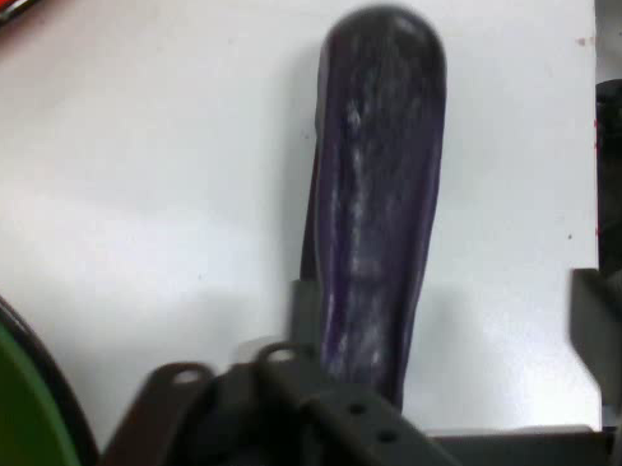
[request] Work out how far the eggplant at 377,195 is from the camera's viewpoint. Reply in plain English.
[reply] It's roughly 22.3 cm from the lens.
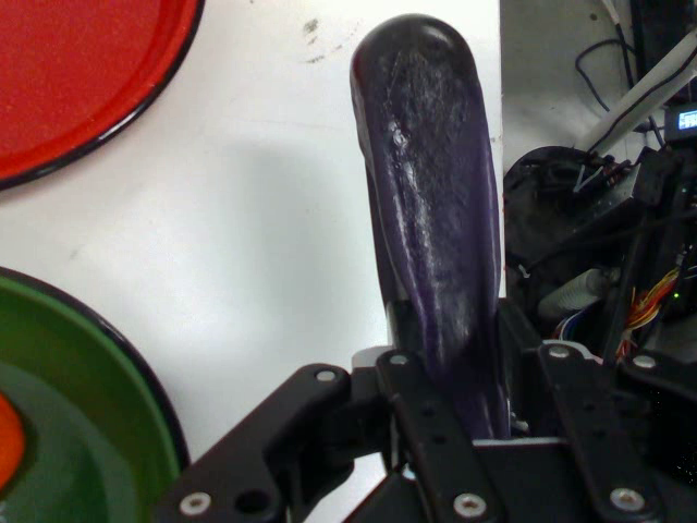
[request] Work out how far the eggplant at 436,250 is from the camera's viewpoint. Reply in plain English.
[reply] It's roughly 18.7 cm from the lens.
